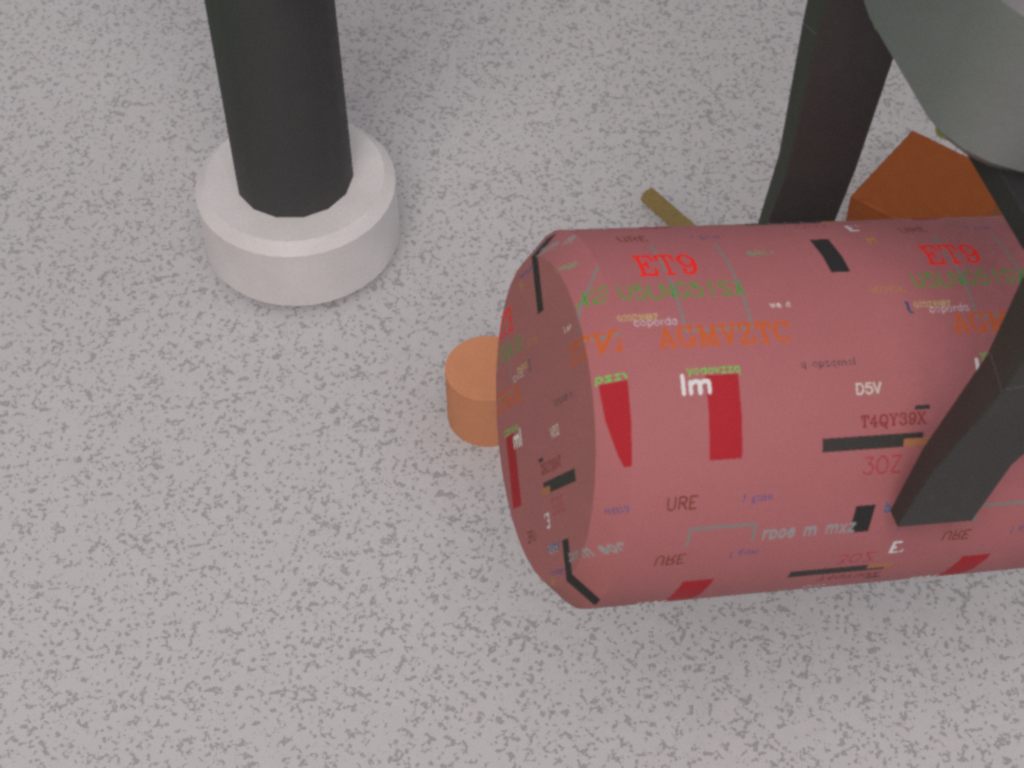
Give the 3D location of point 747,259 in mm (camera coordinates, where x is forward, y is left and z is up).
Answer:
(404, -53, 28)

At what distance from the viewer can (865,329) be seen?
39.8cm

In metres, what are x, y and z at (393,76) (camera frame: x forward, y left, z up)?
(0.761, 0.050, 0.130)

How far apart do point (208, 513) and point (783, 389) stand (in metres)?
0.29

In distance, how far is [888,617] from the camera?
1.947ft

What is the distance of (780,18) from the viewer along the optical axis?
78.3 cm

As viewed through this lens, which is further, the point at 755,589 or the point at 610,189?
the point at 610,189

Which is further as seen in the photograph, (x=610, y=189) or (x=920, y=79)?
(x=610, y=189)

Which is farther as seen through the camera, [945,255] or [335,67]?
[335,67]

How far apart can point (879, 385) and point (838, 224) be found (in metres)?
0.05

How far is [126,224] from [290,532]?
165 millimetres

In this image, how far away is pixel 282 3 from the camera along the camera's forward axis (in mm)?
585

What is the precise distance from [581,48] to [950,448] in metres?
0.43

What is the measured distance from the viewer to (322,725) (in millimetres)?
570

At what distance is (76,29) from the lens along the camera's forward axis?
78.2cm

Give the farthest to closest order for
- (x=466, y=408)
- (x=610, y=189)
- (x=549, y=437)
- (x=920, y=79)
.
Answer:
(x=610, y=189) > (x=466, y=408) > (x=549, y=437) > (x=920, y=79)

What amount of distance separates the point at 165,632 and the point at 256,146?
17.3 centimetres

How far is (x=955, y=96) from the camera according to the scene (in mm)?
341

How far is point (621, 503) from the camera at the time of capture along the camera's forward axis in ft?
1.26

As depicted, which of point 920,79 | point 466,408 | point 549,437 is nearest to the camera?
point 920,79

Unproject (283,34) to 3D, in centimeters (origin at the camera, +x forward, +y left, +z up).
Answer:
(59.5, 7.6, 11.6)

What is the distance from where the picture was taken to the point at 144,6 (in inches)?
31.16

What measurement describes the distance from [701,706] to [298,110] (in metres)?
0.24
